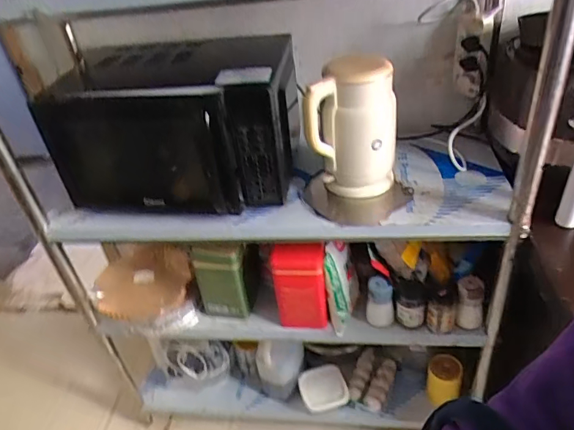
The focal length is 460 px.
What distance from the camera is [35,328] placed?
5.786ft

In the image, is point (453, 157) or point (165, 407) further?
point (165, 407)

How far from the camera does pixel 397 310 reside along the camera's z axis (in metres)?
1.019

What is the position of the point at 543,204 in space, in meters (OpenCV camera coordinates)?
(0.467, -0.019, 0.836)

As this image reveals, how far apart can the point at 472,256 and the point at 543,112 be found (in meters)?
0.370

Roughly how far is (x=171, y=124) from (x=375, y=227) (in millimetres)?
416

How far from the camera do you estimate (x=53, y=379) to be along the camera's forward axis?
160.6 centimetres

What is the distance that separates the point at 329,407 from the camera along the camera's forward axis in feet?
4.099

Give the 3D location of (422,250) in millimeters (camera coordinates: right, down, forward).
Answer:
(298, 77, 1008)

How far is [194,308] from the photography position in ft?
3.648

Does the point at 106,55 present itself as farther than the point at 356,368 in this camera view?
No

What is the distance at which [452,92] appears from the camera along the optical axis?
108.9 cm

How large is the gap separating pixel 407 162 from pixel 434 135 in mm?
104

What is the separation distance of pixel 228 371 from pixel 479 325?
27.88 inches

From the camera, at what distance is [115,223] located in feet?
3.088

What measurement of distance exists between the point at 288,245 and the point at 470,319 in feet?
1.430

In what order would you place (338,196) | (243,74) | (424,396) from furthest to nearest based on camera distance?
(424,396), (338,196), (243,74)

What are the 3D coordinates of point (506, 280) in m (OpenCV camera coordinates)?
(0.427, 0.128, 0.893)

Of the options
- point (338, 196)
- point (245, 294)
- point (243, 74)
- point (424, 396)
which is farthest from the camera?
point (424, 396)

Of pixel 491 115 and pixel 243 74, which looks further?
pixel 491 115

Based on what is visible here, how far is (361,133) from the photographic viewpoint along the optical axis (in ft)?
2.938

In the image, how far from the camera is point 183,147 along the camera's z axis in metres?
0.828

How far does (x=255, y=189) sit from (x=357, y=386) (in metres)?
0.743
